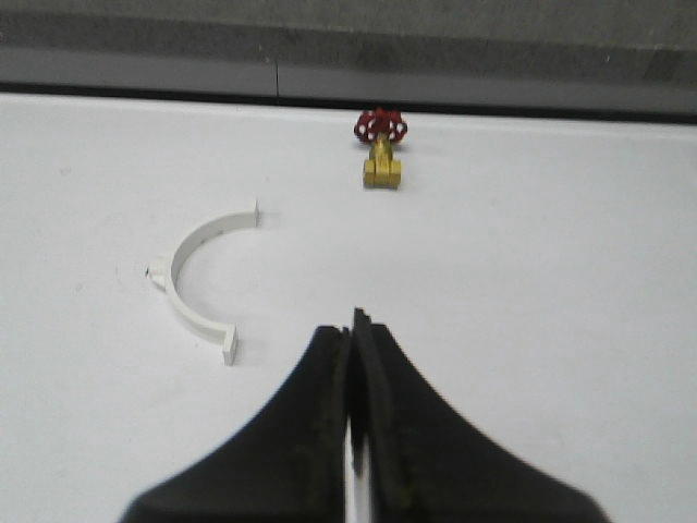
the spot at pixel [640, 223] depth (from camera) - 19 in
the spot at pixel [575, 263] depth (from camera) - 18 in
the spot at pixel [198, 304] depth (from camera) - 16 in
